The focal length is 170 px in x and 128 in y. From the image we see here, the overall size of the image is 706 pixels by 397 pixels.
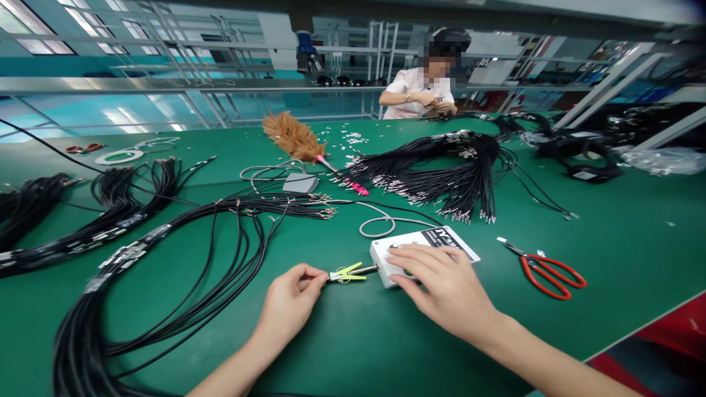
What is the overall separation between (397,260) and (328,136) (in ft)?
2.516

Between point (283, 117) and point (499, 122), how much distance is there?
1.216m

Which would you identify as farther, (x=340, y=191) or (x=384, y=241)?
(x=340, y=191)

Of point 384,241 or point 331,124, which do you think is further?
point 331,124

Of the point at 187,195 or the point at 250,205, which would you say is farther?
the point at 187,195

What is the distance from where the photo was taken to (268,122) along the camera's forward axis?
0.735 metres

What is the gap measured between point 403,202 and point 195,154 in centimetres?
76.0

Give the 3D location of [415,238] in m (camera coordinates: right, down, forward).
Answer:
(0.100, 0.094, 0.306)

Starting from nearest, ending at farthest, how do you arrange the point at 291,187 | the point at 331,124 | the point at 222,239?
the point at 222,239
the point at 291,187
the point at 331,124

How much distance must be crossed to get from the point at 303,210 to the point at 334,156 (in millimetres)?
337

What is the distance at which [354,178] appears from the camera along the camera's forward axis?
19.60 inches

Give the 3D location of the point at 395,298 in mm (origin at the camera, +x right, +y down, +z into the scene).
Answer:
(59, 214, 280)

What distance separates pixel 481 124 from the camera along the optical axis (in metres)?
1.019

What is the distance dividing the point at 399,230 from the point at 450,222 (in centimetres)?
13.2

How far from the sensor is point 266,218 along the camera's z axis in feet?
1.328

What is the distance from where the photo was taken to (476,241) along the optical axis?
1.229 ft

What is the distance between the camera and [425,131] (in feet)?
2.968

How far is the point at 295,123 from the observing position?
0.688 meters

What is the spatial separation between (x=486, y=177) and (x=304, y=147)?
571 mm

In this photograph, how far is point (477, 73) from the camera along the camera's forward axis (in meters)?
2.597

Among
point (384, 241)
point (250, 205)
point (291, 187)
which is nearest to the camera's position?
point (384, 241)

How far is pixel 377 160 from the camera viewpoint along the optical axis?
1.855 ft

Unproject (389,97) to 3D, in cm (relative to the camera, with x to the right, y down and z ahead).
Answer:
(16.9, -74.2, 95.9)
